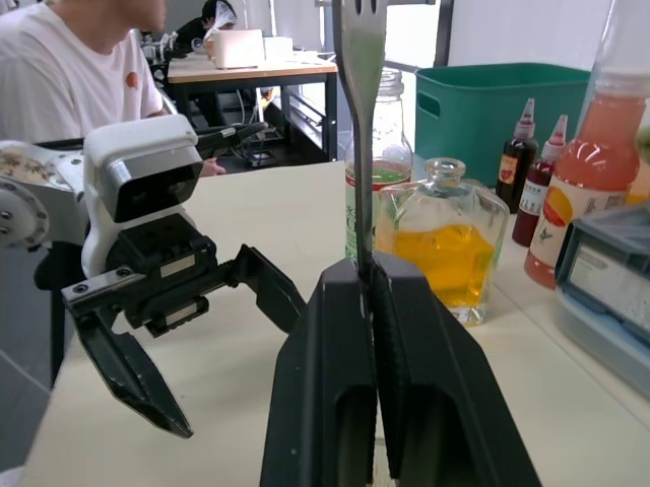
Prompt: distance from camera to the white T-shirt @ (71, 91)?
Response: 832 mm

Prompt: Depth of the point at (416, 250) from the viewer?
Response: 303 mm

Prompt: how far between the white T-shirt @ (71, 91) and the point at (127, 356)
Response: 881 mm

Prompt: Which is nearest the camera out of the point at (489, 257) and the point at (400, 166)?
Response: the point at (489, 257)

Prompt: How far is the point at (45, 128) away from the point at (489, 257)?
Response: 878 mm

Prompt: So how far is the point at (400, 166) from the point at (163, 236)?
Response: 218 mm

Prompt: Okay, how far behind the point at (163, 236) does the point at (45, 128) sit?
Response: 582 mm

